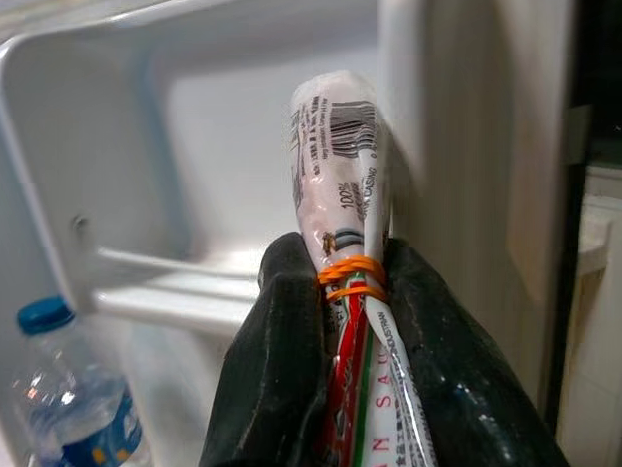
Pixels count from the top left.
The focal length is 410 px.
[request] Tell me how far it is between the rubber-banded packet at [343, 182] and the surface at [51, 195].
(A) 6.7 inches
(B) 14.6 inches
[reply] (A) 6.7 inches
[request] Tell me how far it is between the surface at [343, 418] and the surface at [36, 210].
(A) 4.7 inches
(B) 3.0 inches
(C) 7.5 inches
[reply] (C) 7.5 inches
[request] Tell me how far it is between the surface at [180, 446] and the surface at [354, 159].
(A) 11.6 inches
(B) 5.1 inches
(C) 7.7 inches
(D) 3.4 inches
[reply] (A) 11.6 inches
